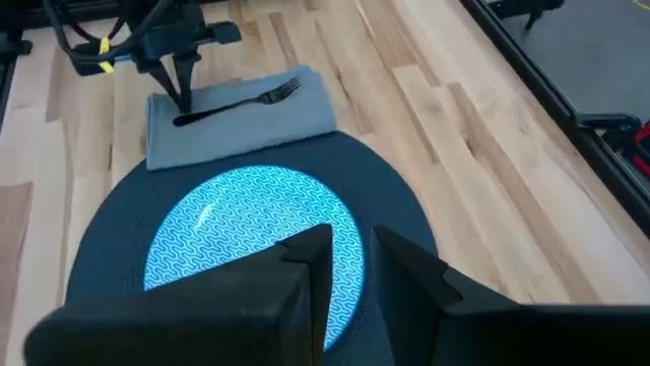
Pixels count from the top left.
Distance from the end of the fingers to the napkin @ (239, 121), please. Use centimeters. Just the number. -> 36.0
